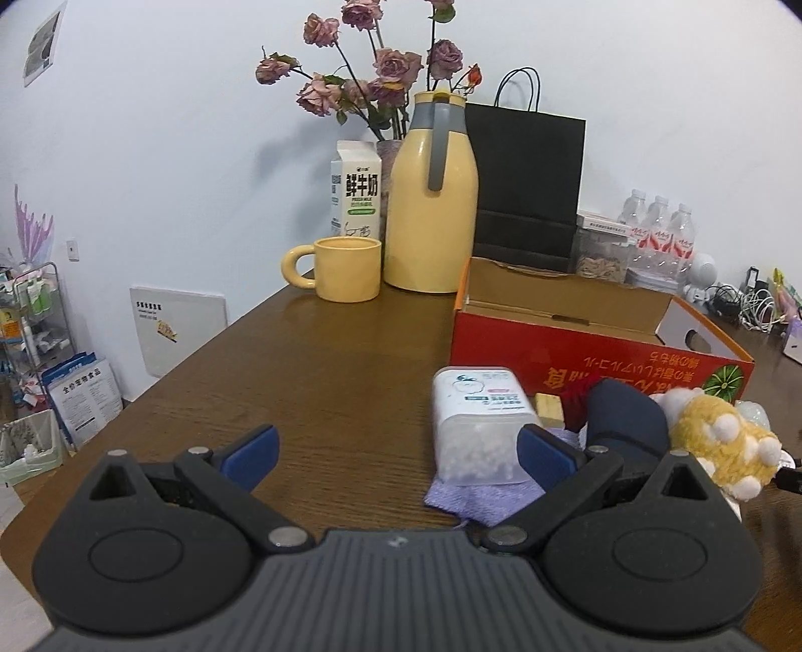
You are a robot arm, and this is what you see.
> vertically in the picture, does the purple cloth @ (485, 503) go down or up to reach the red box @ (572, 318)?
up
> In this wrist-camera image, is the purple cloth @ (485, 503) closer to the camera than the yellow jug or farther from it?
closer
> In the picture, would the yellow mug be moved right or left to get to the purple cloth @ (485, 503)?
right
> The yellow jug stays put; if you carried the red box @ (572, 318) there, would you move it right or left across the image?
left
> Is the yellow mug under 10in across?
yes
